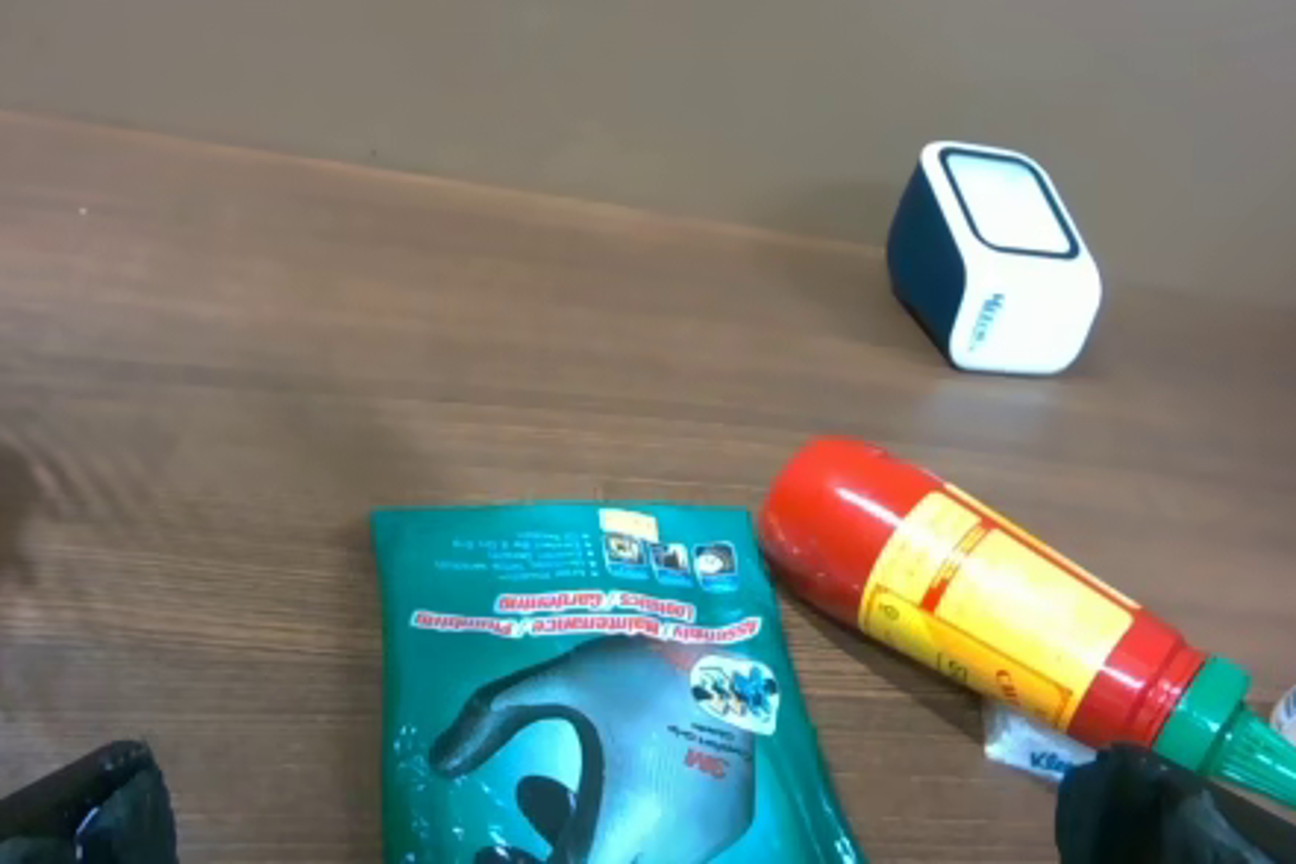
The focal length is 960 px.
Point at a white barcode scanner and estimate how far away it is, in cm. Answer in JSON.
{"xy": [991, 260], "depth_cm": 50.7}
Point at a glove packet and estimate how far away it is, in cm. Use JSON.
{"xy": [618, 844], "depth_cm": 24.4}
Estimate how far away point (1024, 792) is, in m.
0.307
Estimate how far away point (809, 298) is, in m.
0.564
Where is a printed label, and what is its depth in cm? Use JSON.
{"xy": [977, 603], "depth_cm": 29.7}
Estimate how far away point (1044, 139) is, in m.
0.615
